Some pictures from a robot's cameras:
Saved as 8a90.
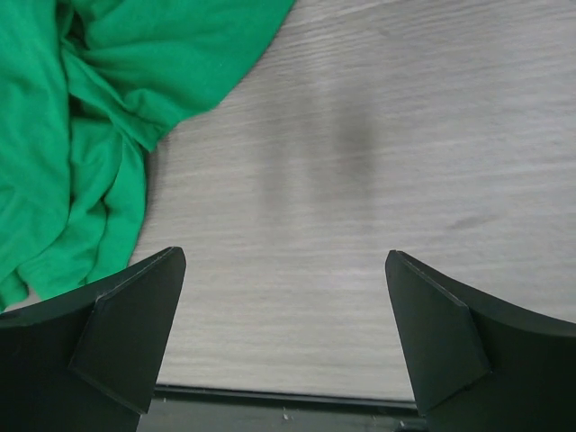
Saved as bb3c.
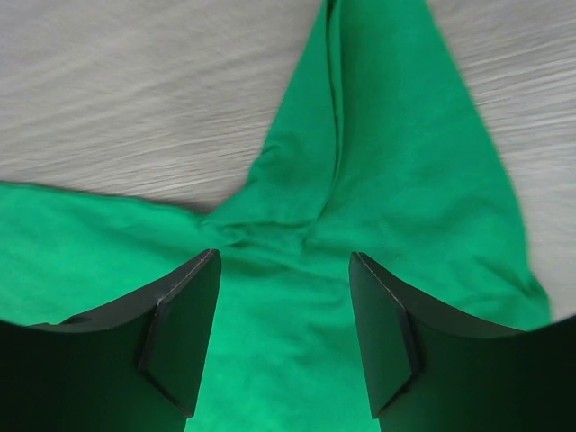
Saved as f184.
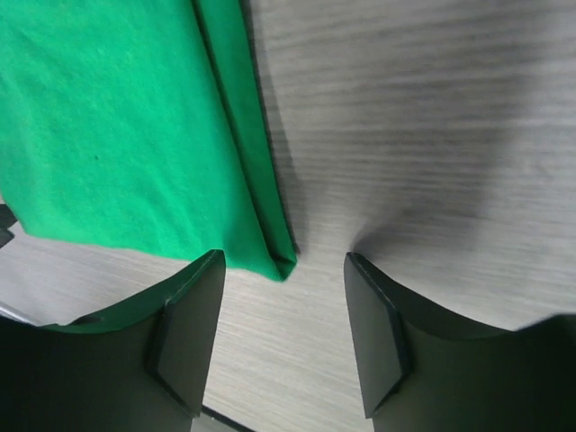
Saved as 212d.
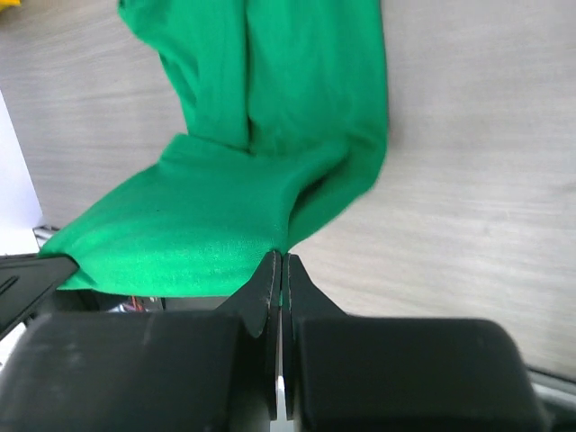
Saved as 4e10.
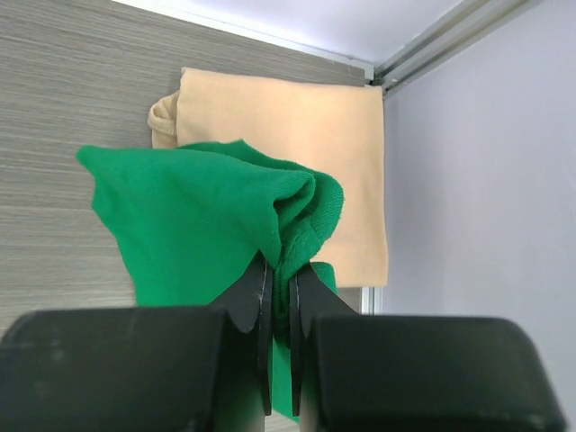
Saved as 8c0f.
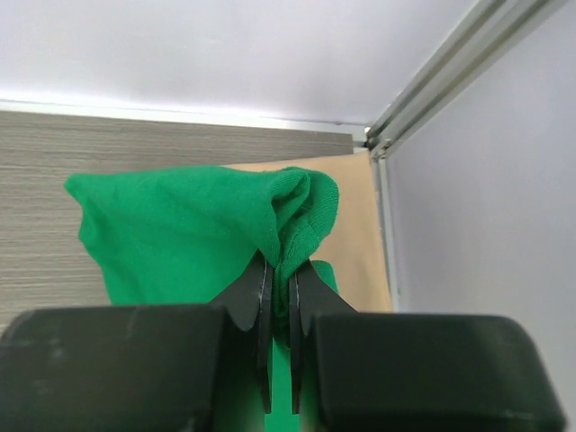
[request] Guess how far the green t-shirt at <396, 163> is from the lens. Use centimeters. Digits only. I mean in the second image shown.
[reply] 18.7
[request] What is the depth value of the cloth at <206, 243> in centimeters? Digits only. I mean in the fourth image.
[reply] 18.1
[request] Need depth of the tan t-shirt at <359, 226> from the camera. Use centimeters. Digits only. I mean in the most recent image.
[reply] 36.7
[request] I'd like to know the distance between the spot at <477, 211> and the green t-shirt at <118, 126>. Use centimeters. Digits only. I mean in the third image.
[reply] 16.0
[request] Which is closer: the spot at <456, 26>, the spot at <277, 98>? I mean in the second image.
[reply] spot at <456, 26>
